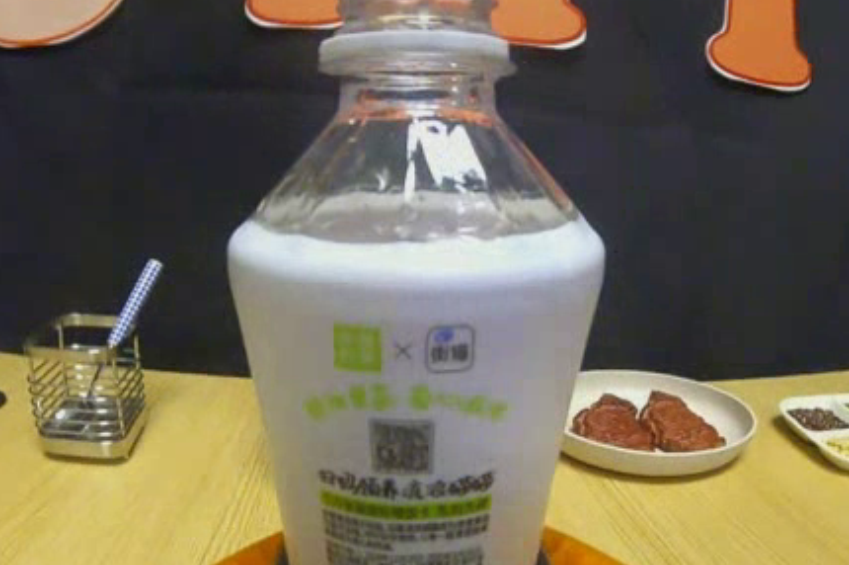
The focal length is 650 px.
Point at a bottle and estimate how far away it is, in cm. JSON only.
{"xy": [419, 259], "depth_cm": 8.0}
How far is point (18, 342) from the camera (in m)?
0.650
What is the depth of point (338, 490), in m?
0.092
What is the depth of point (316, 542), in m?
0.099
